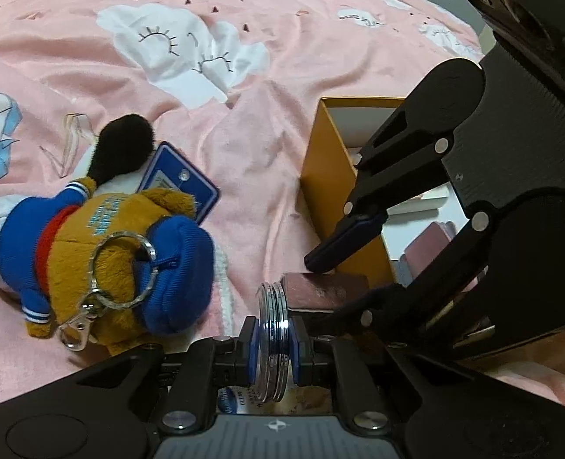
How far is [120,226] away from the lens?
0.117m

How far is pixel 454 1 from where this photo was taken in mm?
1692

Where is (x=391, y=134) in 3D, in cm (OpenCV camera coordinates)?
(5.9, -5.2, 16.6)

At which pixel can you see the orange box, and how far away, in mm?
[329, 182], 277 mm

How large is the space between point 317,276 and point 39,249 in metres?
0.170

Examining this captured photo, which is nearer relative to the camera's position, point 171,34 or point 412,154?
point 412,154

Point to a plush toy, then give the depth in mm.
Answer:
(123, 147), 169 mm

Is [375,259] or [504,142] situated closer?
[504,142]

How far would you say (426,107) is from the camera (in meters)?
0.140

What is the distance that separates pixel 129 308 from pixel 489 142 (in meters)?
0.153

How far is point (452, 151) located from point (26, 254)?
0.629 feet

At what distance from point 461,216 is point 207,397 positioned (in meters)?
0.369

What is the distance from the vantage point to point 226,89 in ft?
1.168

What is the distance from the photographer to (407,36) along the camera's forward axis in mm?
470

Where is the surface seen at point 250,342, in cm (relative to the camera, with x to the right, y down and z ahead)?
(-1.1, 3.9, 10.7)

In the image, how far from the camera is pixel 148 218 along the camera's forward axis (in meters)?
0.126

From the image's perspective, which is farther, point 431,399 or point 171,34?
point 171,34

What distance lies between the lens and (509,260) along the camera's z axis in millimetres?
89

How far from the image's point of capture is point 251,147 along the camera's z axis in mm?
297
